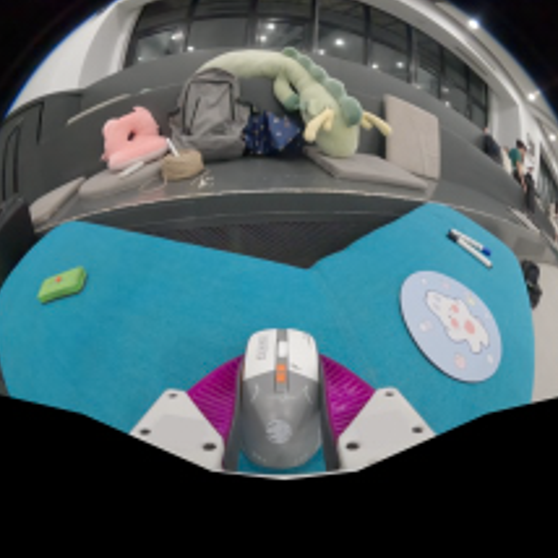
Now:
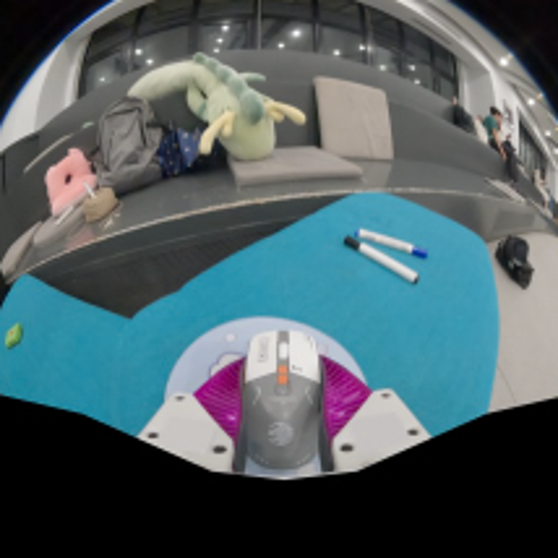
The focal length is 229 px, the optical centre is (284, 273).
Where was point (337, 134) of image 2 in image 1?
[399, 149]
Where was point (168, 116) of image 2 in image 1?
[251, 98]
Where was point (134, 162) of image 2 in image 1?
[220, 133]
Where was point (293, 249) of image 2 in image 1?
[417, 233]
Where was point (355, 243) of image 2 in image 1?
[455, 237]
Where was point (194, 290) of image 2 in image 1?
[367, 248]
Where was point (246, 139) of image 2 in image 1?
[339, 137]
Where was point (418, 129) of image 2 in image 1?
[459, 154]
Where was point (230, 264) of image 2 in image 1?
[382, 235]
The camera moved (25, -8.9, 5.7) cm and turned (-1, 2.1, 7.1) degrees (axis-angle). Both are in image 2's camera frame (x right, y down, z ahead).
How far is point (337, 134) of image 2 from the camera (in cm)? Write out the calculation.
Same point in image 1: (399, 149)
Lens distortion: too large to triangulate
Depth ≈ 96.9 cm
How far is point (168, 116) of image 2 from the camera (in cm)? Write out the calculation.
Same point in image 1: (251, 98)
Lens distortion: too large to triangulate
Depth ≈ 72.9 cm
